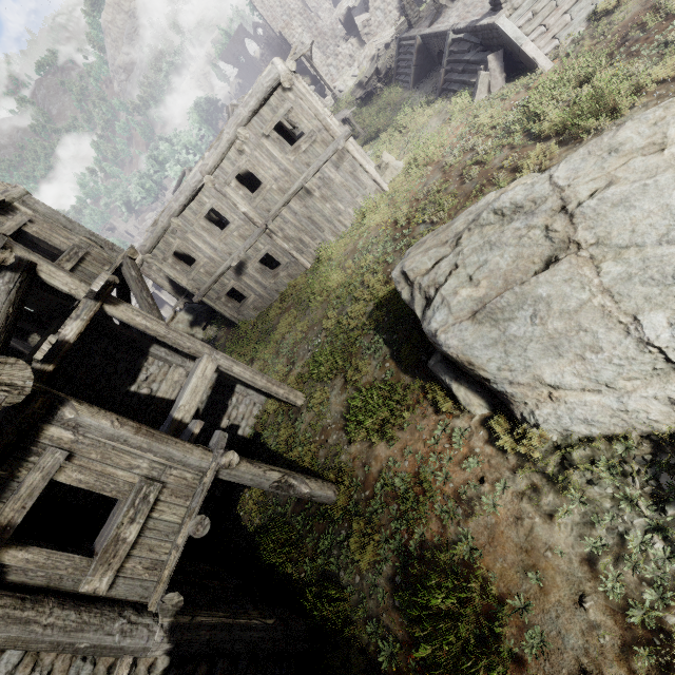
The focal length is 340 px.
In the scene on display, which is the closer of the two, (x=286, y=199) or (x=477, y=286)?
(x=477, y=286)

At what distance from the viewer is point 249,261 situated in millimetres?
14992

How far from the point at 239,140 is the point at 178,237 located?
4.69 meters

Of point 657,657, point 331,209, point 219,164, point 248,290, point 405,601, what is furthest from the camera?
point 248,290

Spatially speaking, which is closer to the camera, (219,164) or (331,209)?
(219,164)

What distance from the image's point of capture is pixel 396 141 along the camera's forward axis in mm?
15641

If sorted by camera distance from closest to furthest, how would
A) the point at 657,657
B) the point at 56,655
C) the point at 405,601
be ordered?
the point at 657,657 < the point at 56,655 < the point at 405,601

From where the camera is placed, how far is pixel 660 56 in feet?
24.8

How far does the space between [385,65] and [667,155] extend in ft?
79.9

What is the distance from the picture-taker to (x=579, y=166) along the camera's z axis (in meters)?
4.71

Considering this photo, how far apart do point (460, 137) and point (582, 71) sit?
359 centimetres

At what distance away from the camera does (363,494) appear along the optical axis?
6.93m

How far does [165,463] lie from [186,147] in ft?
304

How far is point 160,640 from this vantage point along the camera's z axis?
14.7 ft

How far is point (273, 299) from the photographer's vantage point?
1623 centimetres

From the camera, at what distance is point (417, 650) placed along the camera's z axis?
492 centimetres

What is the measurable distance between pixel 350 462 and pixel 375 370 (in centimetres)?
233

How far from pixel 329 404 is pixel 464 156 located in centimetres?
912

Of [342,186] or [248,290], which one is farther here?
[248,290]

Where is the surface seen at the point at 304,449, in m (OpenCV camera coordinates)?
(-0.88, 2.97, 8.94)

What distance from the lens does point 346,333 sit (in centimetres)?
1048

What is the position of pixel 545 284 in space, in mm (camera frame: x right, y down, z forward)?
(2927, -748, 4742)

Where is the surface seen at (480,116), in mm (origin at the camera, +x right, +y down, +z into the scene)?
(4876, -7539, 11516)
